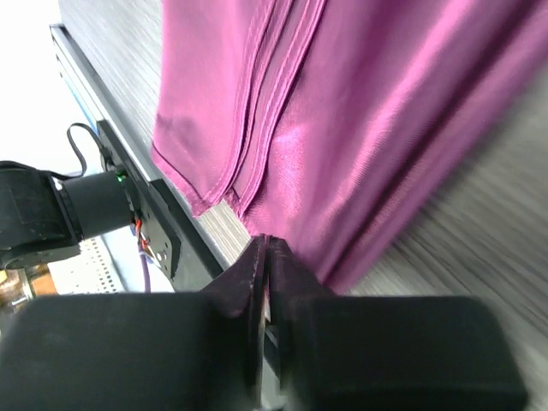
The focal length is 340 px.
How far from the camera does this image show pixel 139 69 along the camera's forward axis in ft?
0.84

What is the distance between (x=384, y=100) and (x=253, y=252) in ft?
0.22

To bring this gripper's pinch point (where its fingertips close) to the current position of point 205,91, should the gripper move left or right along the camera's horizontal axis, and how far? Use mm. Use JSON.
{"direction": "left", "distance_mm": 33}

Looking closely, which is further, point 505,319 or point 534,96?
point 505,319

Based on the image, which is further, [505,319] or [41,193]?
[41,193]

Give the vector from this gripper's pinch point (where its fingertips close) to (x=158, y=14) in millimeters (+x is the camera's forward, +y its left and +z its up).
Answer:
(52, 68, 134)

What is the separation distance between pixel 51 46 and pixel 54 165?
0.23 m

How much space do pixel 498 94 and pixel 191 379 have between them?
0.09 metres

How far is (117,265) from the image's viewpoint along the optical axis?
68.5 centimetres

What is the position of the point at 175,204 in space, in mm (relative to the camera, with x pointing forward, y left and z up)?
(309, 92, 1)

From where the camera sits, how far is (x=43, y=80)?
1.703 ft

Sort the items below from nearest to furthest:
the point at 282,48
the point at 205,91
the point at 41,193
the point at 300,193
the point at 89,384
the point at 89,384 < the point at 282,48 < the point at 300,193 < the point at 205,91 < the point at 41,193

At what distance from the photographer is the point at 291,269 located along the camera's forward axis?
10.3 centimetres

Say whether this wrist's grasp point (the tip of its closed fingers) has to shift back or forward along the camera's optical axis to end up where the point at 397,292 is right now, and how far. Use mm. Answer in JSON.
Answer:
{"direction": "back", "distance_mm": 28}

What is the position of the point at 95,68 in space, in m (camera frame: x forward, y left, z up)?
(0.357, 0.193, 0.147)

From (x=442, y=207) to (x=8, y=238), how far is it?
12.25 inches

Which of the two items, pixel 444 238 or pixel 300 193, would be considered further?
pixel 300 193

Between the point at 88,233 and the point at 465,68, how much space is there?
0.34 metres

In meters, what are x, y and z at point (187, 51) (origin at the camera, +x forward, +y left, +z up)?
(0.169, 0.044, 0.078)

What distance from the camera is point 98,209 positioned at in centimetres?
32.3

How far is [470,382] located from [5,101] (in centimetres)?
66.6

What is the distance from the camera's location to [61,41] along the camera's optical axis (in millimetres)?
452

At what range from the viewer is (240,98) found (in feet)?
0.49

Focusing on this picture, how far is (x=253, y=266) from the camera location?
10.4 cm

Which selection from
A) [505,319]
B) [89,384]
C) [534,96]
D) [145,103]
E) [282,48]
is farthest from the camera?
[145,103]

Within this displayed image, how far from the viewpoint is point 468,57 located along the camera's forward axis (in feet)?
0.25

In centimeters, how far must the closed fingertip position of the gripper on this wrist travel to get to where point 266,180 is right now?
3.1
